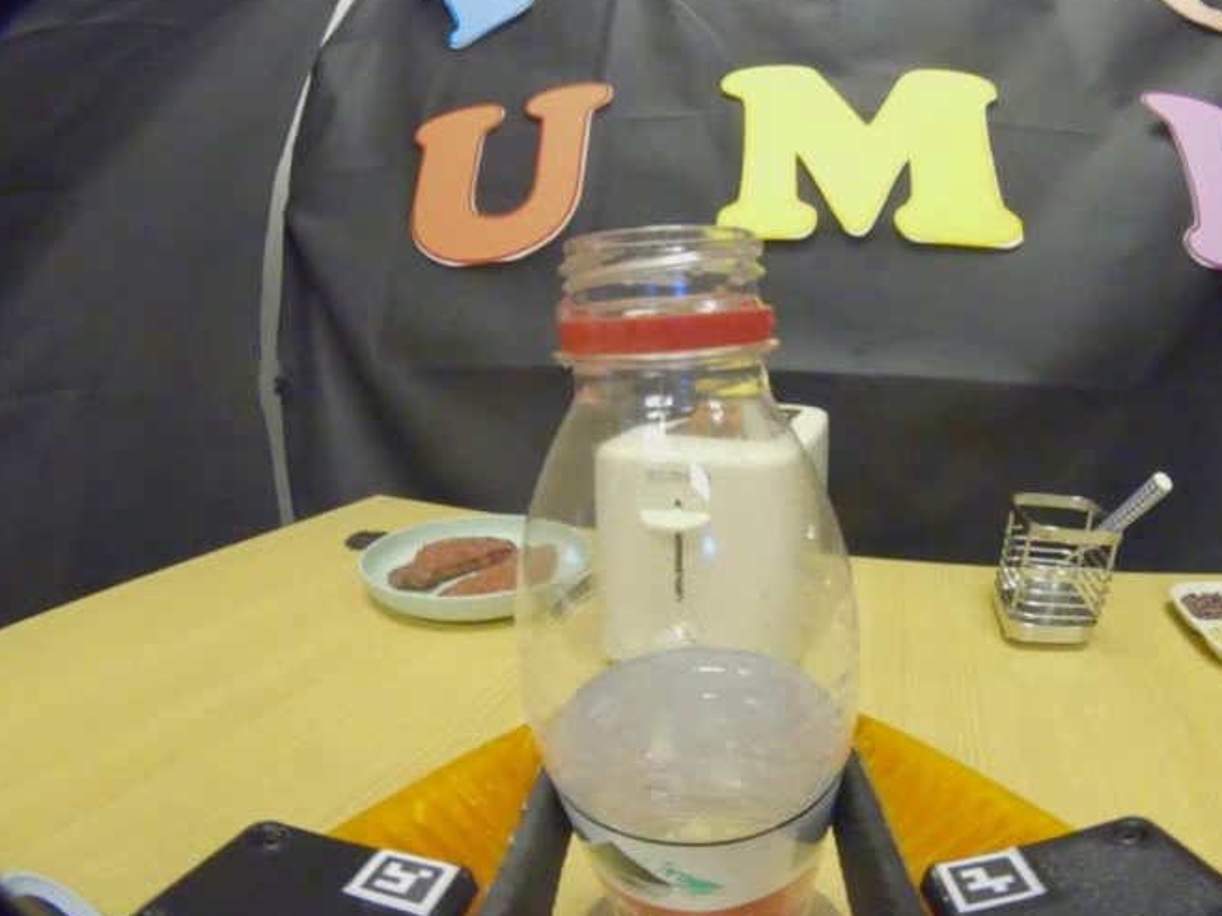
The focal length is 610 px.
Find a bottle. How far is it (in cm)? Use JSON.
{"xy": [685, 635], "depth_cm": 9.0}
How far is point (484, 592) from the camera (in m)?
0.448
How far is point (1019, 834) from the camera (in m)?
0.080
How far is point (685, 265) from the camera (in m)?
0.087
